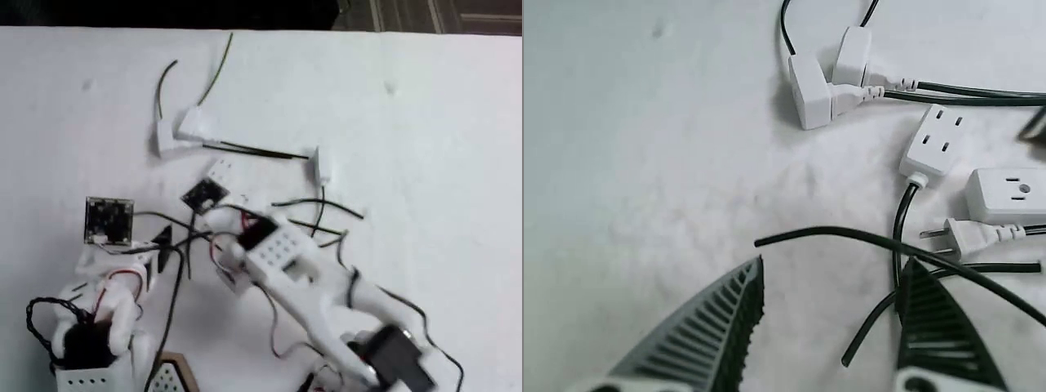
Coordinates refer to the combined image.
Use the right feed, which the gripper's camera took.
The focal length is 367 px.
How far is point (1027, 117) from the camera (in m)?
0.247
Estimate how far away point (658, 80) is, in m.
0.305
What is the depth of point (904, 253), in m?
0.195
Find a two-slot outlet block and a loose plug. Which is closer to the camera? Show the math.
Two-slot outlet block: at (936, 141), depth ≈ 22.2 cm
Loose plug: at (972, 238), depth ≈ 19.8 cm
Comparison: 19.8 < 22.2
Closer to the camera: loose plug
